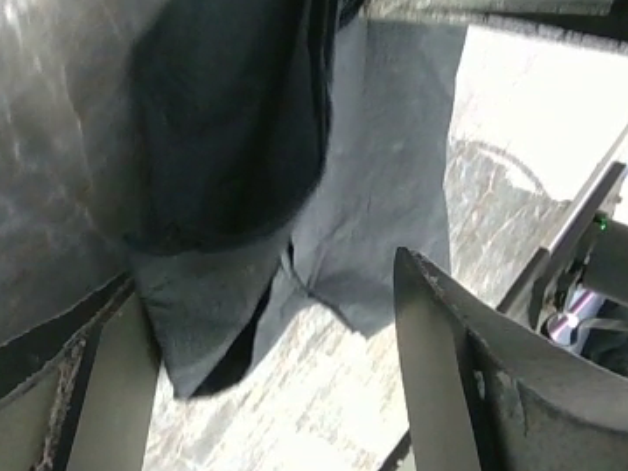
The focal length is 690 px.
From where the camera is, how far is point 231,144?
0.515ft

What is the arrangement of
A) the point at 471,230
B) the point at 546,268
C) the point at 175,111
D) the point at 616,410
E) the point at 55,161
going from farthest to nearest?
1. the point at 546,268
2. the point at 471,230
3. the point at 175,111
4. the point at 55,161
5. the point at 616,410

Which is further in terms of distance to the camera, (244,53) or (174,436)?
(174,436)

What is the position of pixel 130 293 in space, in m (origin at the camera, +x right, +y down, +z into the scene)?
(-0.032, 0.010, 0.118)

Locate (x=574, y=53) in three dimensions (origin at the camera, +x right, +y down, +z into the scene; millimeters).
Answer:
(146, -102, 382)

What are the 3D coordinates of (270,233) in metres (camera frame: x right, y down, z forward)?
(-0.010, -0.001, 0.150)

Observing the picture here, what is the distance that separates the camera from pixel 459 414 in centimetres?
9.7

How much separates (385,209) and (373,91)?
0.114 feet

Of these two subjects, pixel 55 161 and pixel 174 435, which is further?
pixel 174 435

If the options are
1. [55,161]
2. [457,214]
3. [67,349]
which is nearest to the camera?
[67,349]

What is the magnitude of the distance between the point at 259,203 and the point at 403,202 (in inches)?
2.33

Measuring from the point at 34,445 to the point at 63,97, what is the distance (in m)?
0.063

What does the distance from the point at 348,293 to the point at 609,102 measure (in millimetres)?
398

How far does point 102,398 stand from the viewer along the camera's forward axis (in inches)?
4.02

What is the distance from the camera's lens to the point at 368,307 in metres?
0.207

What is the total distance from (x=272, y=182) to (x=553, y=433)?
4.07 inches

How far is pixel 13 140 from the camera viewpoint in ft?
0.364

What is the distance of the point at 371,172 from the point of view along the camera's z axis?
0.640 ft

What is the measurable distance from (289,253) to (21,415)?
0.365 ft

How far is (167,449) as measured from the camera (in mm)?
185

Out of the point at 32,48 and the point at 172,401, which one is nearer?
the point at 32,48

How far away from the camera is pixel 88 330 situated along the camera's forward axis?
9.9cm

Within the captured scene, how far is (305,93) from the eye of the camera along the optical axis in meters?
0.155
